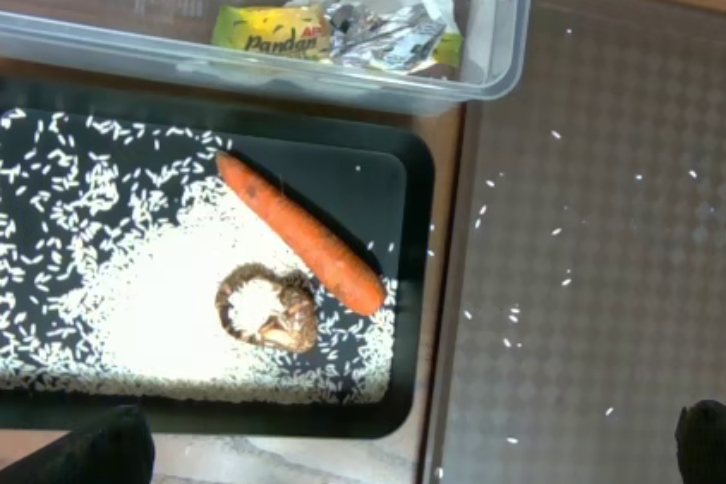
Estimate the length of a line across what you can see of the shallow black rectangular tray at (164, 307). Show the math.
Actual size: about 19.9 cm
Opposite edges: (152, 425), (186, 100)
Size in pixels = sqrt((186 - 152)^2 + (425 - 100)^2) = 327 px
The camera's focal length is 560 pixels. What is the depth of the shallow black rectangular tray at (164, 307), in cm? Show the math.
Depth = focal length * actual size / size in pixels = 560 * 19.9 / 327 = 34.1 cm
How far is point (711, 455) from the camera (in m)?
0.086
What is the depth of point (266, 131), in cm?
35.4
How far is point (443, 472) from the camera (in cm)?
37.6
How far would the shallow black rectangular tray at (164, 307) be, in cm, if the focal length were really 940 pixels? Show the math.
Depth = focal length * actual size / size in pixels = 940 * 19.9 / 327 = 57.2 cm
